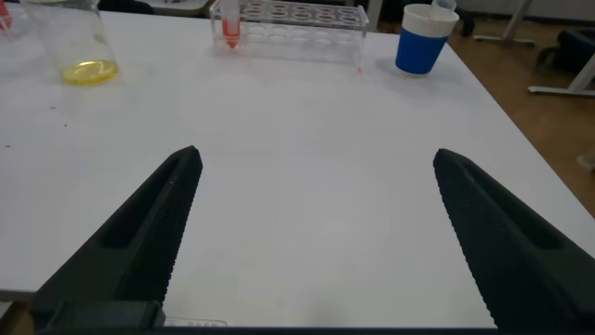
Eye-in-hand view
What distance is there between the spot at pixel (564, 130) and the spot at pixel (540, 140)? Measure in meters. 0.23 m
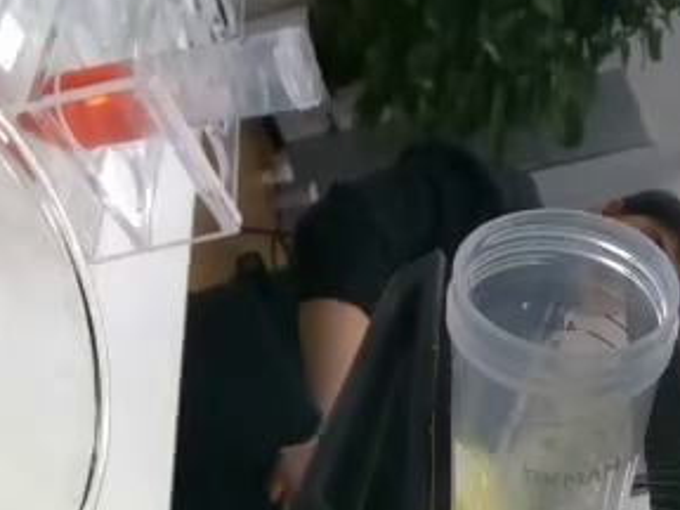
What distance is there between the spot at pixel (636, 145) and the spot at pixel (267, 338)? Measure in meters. 2.85 m
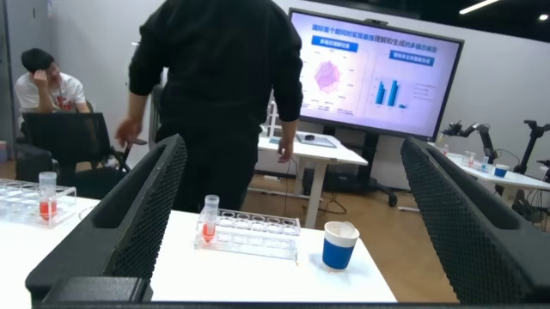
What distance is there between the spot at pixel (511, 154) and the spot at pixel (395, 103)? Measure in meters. 1.55 m
